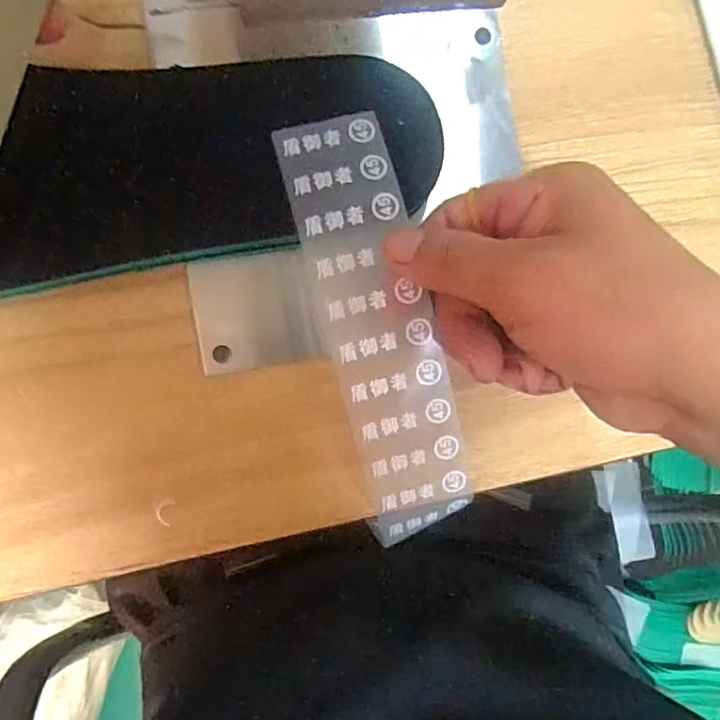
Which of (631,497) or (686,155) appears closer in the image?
(686,155)

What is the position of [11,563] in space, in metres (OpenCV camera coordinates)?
(-0.131, 0.076, 0.220)

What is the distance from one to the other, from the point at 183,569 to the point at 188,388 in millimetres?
224

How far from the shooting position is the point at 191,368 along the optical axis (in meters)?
0.233

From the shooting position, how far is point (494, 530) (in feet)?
1.345

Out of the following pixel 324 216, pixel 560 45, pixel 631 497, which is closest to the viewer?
pixel 324 216

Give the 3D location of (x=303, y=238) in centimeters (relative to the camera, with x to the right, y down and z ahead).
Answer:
(-2.1, -4.5, 22.0)

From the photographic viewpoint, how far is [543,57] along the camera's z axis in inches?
10.14

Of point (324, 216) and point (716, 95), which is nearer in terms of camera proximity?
point (324, 216)

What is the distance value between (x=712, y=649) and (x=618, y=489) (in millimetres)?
611

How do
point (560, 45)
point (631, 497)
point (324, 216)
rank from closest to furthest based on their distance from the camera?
point (324, 216)
point (560, 45)
point (631, 497)

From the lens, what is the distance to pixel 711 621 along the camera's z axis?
37.96 inches

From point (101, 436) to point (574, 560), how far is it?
0.352 metres

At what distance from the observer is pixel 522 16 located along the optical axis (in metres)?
0.256

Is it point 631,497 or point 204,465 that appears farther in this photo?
point 631,497

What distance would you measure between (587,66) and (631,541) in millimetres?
496

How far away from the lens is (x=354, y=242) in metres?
0.221

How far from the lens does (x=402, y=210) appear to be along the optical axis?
8.76 inches

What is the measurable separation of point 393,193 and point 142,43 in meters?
0.120

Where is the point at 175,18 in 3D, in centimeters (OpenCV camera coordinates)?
(-7.4, -13.7, 23.5)

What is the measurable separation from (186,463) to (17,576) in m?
0.073

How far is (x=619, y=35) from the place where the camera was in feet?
0.857

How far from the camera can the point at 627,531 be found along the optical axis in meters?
0.596
